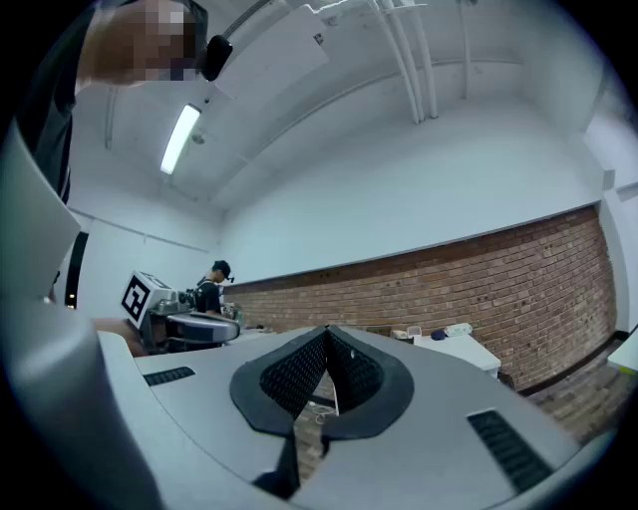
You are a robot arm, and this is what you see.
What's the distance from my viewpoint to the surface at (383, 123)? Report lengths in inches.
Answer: Depth: 54.5 inches.
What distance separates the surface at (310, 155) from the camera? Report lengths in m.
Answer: 1.903 meters, roughly.
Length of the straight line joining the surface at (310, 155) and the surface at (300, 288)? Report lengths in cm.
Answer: Somewhere around 178.2 centimeters.
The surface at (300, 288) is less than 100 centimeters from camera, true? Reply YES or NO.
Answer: NO.
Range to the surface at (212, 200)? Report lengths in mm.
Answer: Looks like 2778 millimeters.
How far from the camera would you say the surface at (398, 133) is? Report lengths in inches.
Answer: Somewhere near 49.7 inches.
